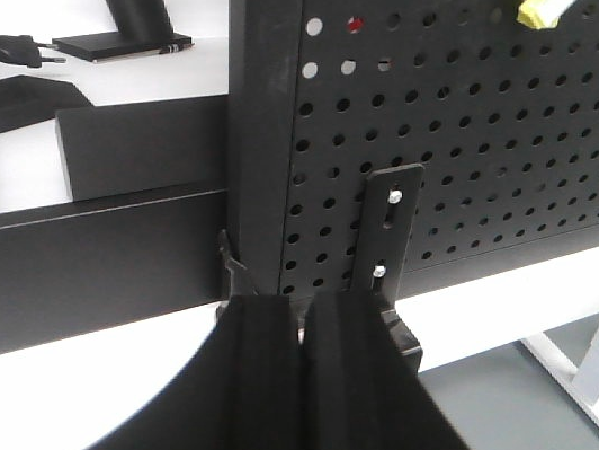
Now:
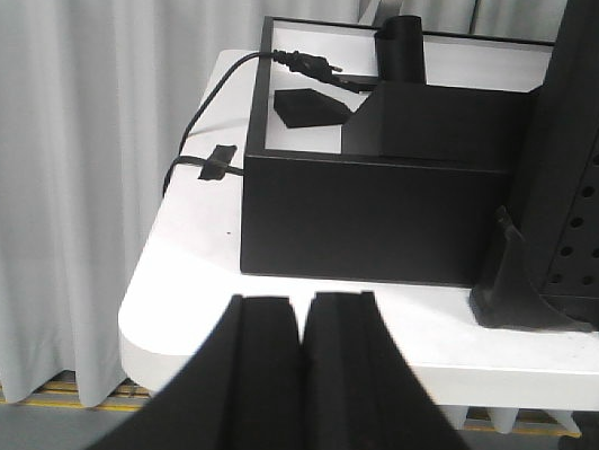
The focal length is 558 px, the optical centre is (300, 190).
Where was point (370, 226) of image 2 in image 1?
[86, 277]
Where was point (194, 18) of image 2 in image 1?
out of view
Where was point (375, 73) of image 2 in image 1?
[114, 28]
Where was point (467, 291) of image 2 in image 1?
[213, 306]
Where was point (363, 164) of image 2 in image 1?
[51, 219]
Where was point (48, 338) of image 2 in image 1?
out of view
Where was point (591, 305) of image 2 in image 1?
[327, 300]
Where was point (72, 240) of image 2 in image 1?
out of view
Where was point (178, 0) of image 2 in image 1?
out of view
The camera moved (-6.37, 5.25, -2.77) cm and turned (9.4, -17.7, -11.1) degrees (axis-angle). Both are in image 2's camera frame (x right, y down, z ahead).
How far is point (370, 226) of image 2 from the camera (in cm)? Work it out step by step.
Same point in image 1: (86, 277)
Lens distortion: small
With the camera's turn undone = (86, 277) rotated by (-9.4, 17.7, 11.1) degrees = (243, 339)
Parallax in x = 243 - 370 = -127 px
Pixels from centre = 243 - 300 = -57 px
Depth = (focal length * move right - pixels from centre * move ahead) / parallax = (558 * (-6.37) - (-57) * (-2.77)) / (-127) = (-3554.46 - 157.89) / (-127) = -3712.35 / (-127) = 29.2 cm
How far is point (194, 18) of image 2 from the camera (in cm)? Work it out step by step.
Same point in image 1: out of view, so can't triangulate
Depth ~ 94.5 cm
